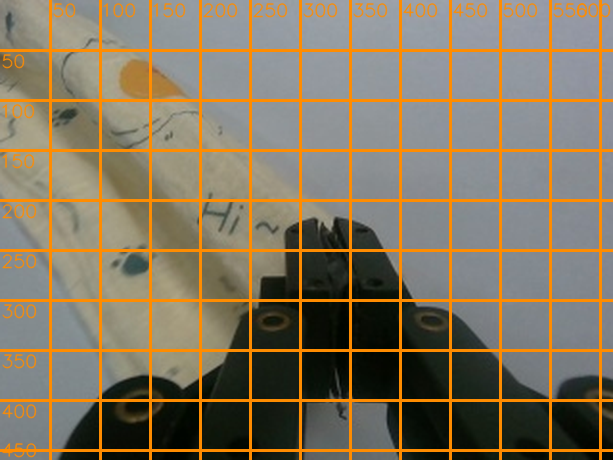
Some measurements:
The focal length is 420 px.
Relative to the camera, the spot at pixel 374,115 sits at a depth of 0.216 metres.
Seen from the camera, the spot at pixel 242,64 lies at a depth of 0.248 metres.
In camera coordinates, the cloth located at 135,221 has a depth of 0.182 metres.
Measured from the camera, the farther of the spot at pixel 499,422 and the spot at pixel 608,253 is the spot at pixel 608,253.
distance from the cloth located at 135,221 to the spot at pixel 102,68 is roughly 0.076 metres
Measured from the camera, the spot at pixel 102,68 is 0.192 metres away.
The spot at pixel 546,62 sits 0.237 metres from the camera.
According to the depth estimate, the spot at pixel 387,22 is 0.269 metres from the camera.
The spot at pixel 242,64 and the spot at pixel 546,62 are 0.174 metres apart.
